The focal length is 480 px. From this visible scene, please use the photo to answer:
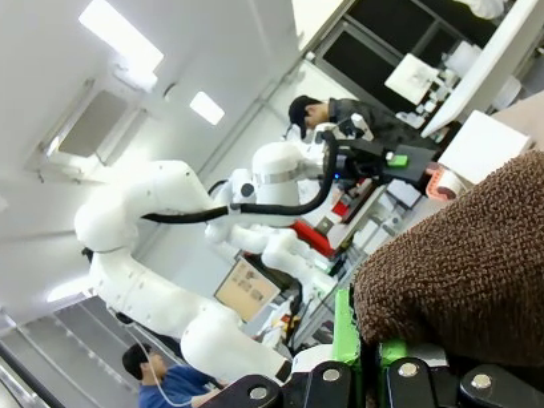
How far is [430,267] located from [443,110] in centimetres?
214.6

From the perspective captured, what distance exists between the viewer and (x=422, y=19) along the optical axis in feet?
19.215

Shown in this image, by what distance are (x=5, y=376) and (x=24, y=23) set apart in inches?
102.54

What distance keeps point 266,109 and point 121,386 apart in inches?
150.30

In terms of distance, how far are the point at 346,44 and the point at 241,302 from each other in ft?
13.602

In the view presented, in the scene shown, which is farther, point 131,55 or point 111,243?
point 131,55

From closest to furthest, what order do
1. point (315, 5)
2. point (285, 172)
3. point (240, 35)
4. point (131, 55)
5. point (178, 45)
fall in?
point (285, 172) → point (131, 55) → point (178, 45) → point (240, 35) → point (315, 5)

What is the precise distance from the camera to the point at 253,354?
901mm

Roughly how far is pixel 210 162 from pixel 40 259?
9.309 ft

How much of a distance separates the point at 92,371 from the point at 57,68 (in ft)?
9.026

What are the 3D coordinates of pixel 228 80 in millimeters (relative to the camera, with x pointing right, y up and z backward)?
(-441, 1237, -4747)

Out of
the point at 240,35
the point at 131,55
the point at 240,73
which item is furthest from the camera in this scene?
the point at 240,73

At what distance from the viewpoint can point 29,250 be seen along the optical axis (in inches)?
133.89

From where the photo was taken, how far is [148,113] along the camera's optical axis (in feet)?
12.269

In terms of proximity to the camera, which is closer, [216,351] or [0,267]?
[216,351]

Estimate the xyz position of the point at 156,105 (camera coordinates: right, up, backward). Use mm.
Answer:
(-930, 783, -3765)

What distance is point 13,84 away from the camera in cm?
214.7

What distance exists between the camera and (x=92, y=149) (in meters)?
3.322

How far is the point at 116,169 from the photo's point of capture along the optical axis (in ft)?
12.769

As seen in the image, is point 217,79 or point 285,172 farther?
point 217,79

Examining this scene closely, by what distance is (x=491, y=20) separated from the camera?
538.4cm

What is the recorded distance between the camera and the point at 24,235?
3.215m

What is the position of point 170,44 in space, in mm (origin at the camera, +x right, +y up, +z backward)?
(-724, 1134, -3287)
